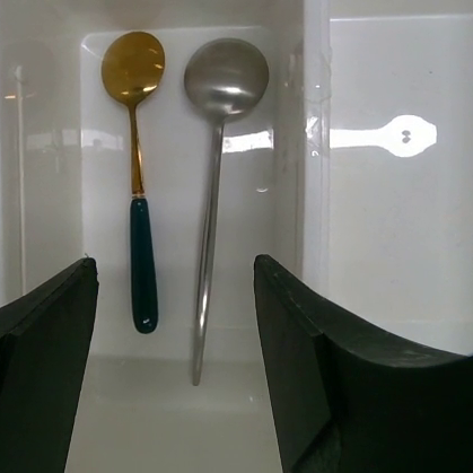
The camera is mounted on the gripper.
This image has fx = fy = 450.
Looking at the image, is the silver spoon @ (227, 72) situated on the gripper's left or right? Answer in a sentence. To line up with the silver spoon @ (227, 72), the gripper must shift right.
How far in front of the tool tip does the silver spoon @ (227, 72) sit along the approach axis, ignoring sideways offset in inches? Round it. Answer in a sentence. The forward offset of the silver spoon @ (227, 72) from the gripper's fingertips along the gripper's axis is 6in.
